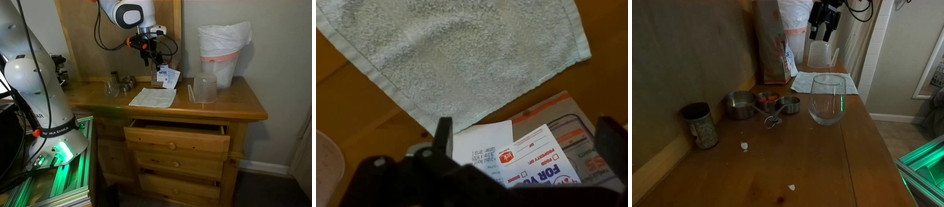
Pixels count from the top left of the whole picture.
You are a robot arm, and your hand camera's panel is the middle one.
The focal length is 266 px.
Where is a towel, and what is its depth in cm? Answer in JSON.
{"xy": [458, 39], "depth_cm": 28.8}
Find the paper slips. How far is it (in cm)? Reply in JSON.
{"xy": [538, 160], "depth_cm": 27.1}
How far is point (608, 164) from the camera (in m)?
0.145
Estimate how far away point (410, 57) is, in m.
0.288
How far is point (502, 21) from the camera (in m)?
0.288
